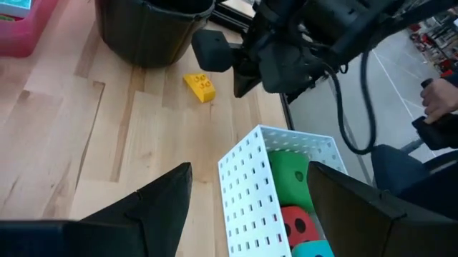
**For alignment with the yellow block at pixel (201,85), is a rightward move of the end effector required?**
No

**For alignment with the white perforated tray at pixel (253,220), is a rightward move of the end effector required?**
Yes

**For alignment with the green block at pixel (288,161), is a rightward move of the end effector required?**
Yes

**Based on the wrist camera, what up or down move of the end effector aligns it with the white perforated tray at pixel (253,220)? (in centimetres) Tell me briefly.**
Target offset 14.3 centimetres down.

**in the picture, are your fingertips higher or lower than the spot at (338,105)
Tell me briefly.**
In the picture, the fingertips appear lower than the spot at (338,105).

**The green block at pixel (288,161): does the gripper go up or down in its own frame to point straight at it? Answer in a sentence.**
Go down.

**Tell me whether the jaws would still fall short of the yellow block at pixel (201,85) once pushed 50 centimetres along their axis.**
No

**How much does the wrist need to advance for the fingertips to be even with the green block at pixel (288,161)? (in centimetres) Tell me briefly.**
Approximately 20.4 centimetres.

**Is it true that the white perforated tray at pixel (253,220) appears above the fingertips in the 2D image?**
No.

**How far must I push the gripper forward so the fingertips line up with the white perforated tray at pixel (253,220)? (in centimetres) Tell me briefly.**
13.0 centimetres from the fingertips.

